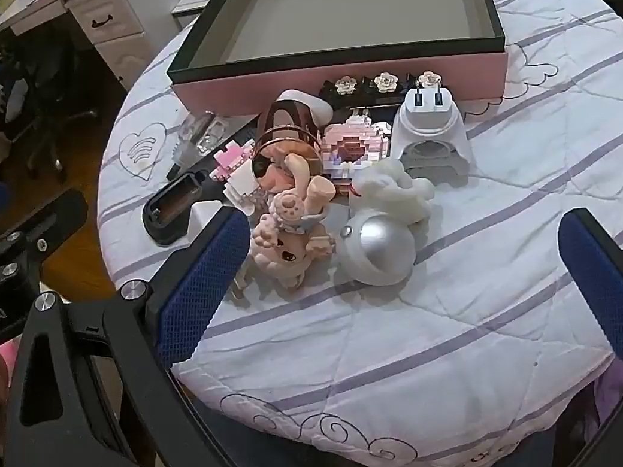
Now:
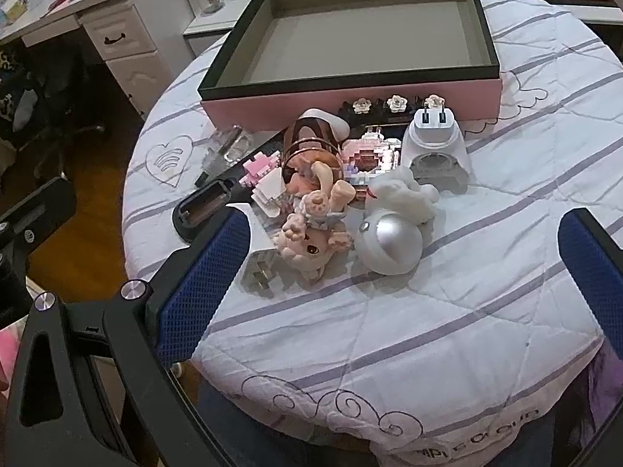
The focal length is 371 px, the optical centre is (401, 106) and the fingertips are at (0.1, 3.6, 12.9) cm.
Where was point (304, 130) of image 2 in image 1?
[280, 115]
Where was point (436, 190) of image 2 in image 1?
[432, 183]
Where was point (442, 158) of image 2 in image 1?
[438, 145]
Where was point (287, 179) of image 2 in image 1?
[260, 173]
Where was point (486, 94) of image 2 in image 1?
[488, 70]
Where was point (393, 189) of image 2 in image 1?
[380, 186]
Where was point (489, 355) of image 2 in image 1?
[493, 376]
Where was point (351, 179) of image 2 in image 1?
[333, 172]
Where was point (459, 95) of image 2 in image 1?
[458, 71]
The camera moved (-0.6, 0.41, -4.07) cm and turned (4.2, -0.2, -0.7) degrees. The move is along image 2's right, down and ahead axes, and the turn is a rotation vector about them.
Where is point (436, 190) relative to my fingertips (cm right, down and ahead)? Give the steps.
Same point in image 1: (432, 183)
Lens distortion: small
Corrected for the turn = (432, 183) rotated by (-4.2, 0.2, 0.7) degrees = (433, 212)
Shift in y = 212 - 190 = 22 px
Pixels from centre = 212 - 106 = 106 px
Depth = (focal length * move down - pixels from centre * move ahead) / shift = (371 * 0.41 - 106 * (-4.07)) / 22 = (152.11 - (-431.42)) / 22 = 583.53 / 22 = 26.5 cm
Right of the camera = (x - centre x) * depth / focal length = (436 - 401) * 26.5 / 371 = 2.5 cm
Down from the camera = (y - centre y) * depth / focal length = (190 - 106) * 26.5 / 371 = 6.0 cm
Offset = (right, down, depth) - fingertips = (2.5, 6.0, 26.5) - (0.1, 3.6, 12.9) = (2.4, 2.4, 13.6) cm
Between the fingers? no
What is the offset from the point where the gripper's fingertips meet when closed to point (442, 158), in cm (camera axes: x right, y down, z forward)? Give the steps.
Same point in image 1: (438, 145)
Lens distortion: small
Corrected for the turn = (438, 145) rotated by (-4.2, 0.2, 0.7) degrees = (439, 173)
Shift in y = 173 - 158 = 15 px
Pixels from centre = 173 - 106 = 67 px
Depth = (focal length * move down - pixels from centre * move ahead) / shift = (371 * 0.41 - 67 * (-4.07)) / 15 = (152.11 - (-272.69)) / 15 = 424.8 / 15 = 28.3 cm
Right of the camera = (x - centre x) * depth / focal length = (442 - 401) * 28.3 / 371 = 3.1 cm
Down from the camera = (y - centre y) * depth / focal length = (158 - 106) * 28.3 / 371 = 4.0 cm
Offset = (right, down, depth) - fingertips = (3.1, 4.0, 28.3) - (0.1, 3.6, 12.9) = (3.0, 0.4, 15.4) cm
Between the fingers? no
